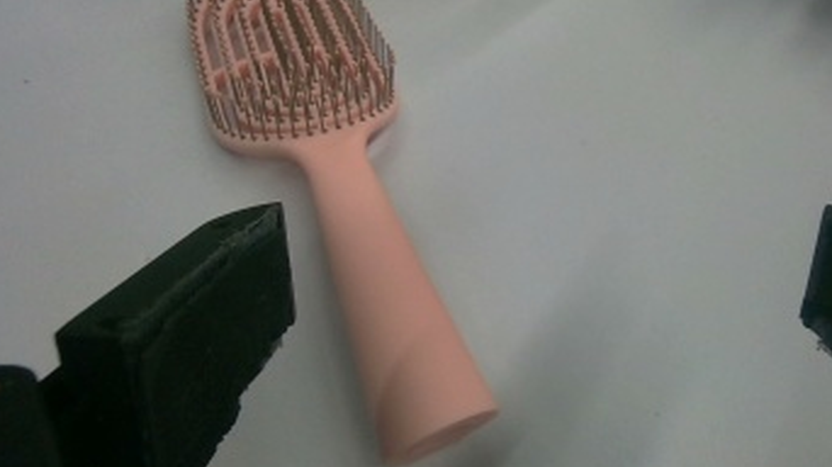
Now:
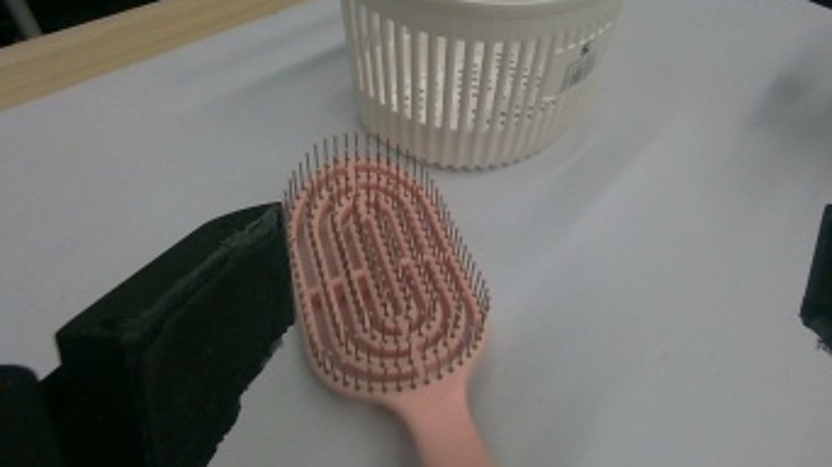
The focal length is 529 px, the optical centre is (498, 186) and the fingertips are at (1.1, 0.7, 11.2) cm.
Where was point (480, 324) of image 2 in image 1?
[387, 95]
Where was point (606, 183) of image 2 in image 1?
[537, 5]
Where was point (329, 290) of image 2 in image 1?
[234, 70]
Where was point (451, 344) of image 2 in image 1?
[354, 107]
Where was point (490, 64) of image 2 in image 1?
out of view
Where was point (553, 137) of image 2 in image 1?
out of view
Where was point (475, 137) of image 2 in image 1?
out of view
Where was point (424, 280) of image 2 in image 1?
[333, 62]
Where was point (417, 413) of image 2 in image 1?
[313, 154]
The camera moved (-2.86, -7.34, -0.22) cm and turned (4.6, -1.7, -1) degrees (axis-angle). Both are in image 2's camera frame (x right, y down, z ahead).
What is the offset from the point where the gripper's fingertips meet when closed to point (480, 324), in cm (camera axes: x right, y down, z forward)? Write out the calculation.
Match in image 1: (387, 95)
Lens distortion: small
Corrected for the turn = (387, 95) rotated by (-4.6, 1.7, 1) degrees = (406, 137)
Parallax in y = 137 - 324 = -187 px
Pixels from centre = 137 - 186 = -49 px
Depth = (focal length · move down - pixels from centre · move ahead) / parallax = (529 · (-7.34) - (-49) · (-0.22)) / (-187) = (-3882.86 - 10.78) / (-187) = -3893.64 / (-187) = 20.8 cm
Right of the camera = (x - centre x) · depth / focal length = (480 - 498) · 20.8 / 529 = -0.7 cm
Down from the camera = (y - centre y) · depth / focal length = (324 - 186) · 20.8 / 529 = 5.4 cm
From the fingertips = (right, down, depth) - fingertips = (-0.7, 5.4, 20.8) - (1.1, 0.7, 11.2) = (-1.8, 4.7, 9.6) cm
Between the fingers? no
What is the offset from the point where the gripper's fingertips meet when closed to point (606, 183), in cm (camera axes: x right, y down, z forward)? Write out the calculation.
Match in image 1: (537, 5)
Lens distortion: small
Corrected for the turn = (537, 5) rotated by (-4.6, 1.7, 1) degrees = (554, 52)
Parallax in y = 52 - 183 = -131 px
Pixels from centre = 52 - 186 = -134 px
Depth = (focal length · move down - pixels from centre · move ahead) / parallax = (529 · (-7.34) - (-134) · (-0.22)) / (-131) = (-3882.86 - 29.48) / (-131) = -3912.34 / (-131) = 29.9 cm
Right of the camera = (x - centre x) · depth / focal length = (606 - 498) · 29.9 / 529 = 6.1 cm
Down from the camera = (y - centre y) · depth / focal length = (183 - 186) · 29.9 / 529 = -0.2 cm
From the fingertips = (right, down, depth) - fingertips = (6.1, -0.2, 29.9) - (1.1, 0.7, 11.2) = (5.0, -0.9, 18.7) cm
Between the fingers? no
